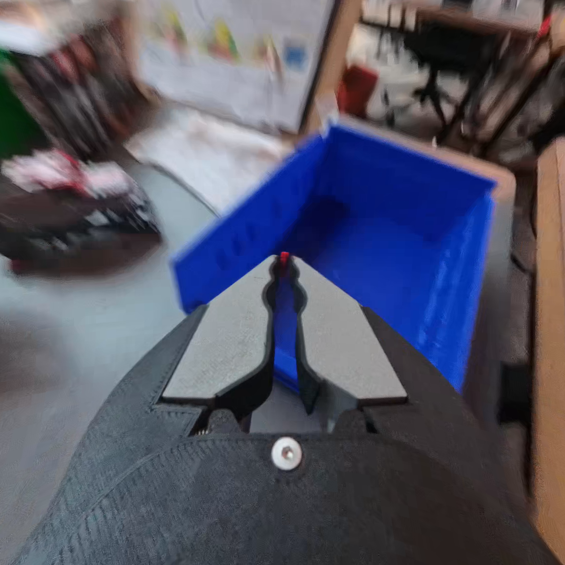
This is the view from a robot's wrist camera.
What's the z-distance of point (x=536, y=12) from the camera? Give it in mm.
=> Somewhere near 1069 millimetres.
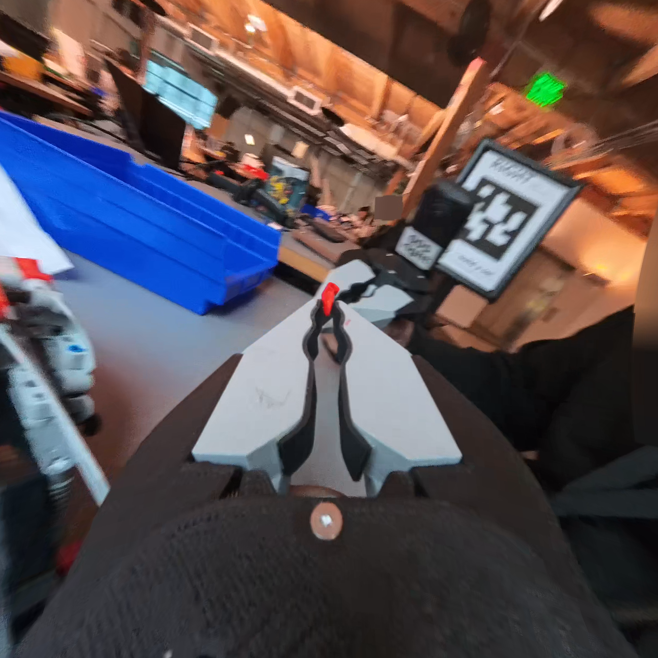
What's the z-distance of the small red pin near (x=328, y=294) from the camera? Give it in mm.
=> Somewhere near 141 millimetres.
